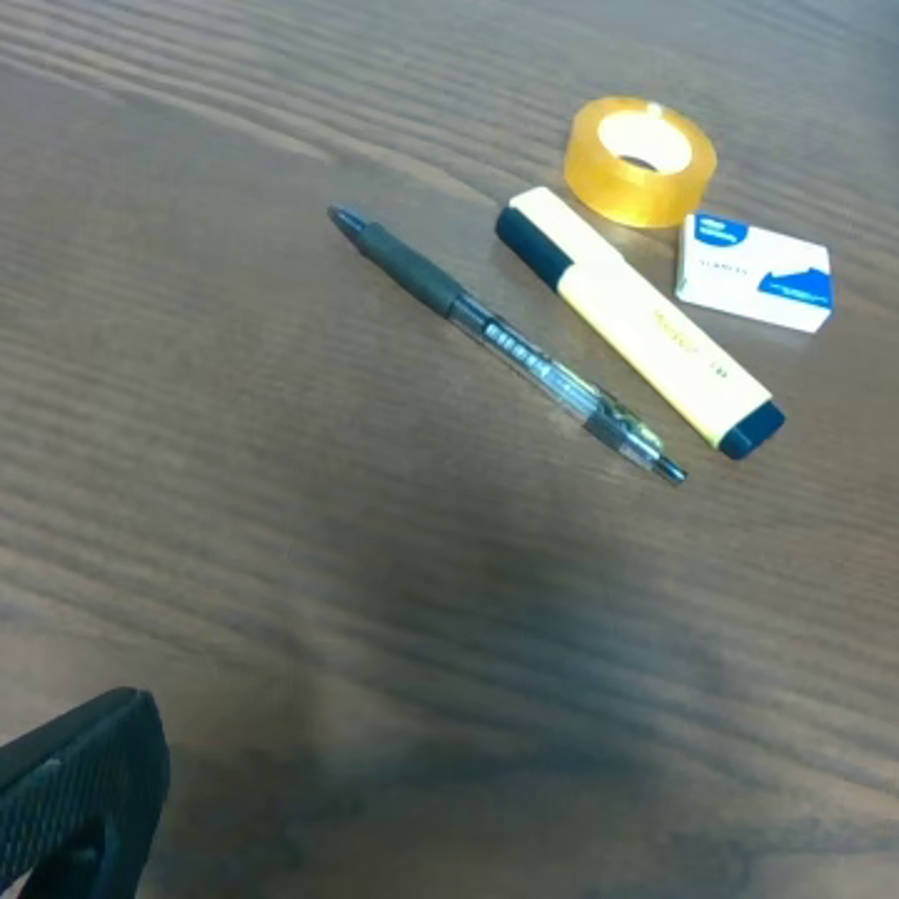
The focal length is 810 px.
Question: What's the biggest dimension of the yellow highlighter?
Answer: Approximately 11.5 cm.

Question: Would you mind estimating how wide the yellow highlighter is?
Answer: Best guess: 2.3 cm.

Question: the depth at the black pen?
Answer: The black pen sits about 25.5 cm away.

